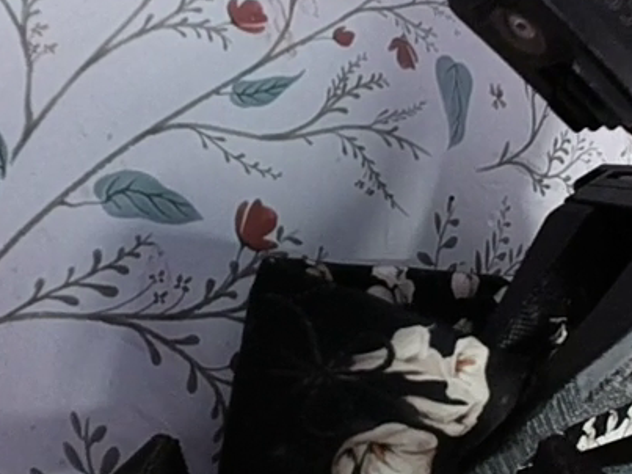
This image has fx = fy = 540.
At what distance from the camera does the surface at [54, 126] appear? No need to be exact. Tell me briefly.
The range from the camera to the surface at [54, 126] is 96 millimeters.
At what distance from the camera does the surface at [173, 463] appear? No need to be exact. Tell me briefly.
The range from the camera to the surface at [173, 463] is 94 millimeters.
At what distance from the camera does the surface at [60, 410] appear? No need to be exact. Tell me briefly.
The range from the camera to the surface at [60, 410] is 91 millimeters.
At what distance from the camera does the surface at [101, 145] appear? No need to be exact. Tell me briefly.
The range from the camera to the surface at [101, 145] is 102 millimeters.
